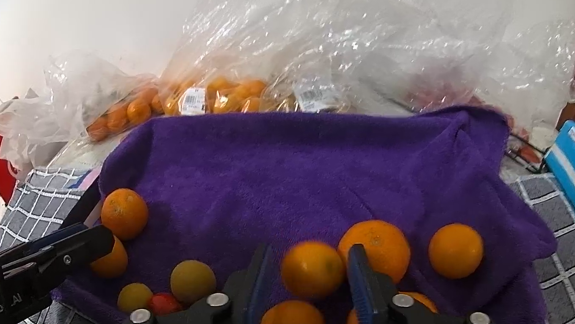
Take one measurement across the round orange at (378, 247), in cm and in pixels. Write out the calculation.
True span ≈ 3.8 cm
Edges: (344, 233), (409, 260)
Apparent span = √((409 − 344)² + (260 − 233)²) = 70 px
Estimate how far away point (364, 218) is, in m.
0.17
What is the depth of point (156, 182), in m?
0.22
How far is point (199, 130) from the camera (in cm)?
24.0
